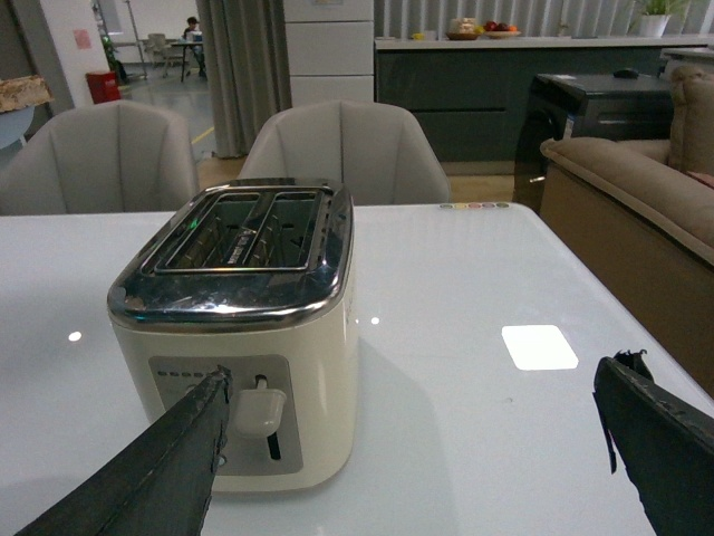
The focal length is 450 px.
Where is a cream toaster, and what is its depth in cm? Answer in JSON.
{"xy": [239, 335], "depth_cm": 25.5}
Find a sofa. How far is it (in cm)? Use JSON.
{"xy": [636, 189], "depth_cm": 125.4}
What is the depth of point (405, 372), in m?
0.48
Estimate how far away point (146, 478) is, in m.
0.07
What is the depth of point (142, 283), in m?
0.28
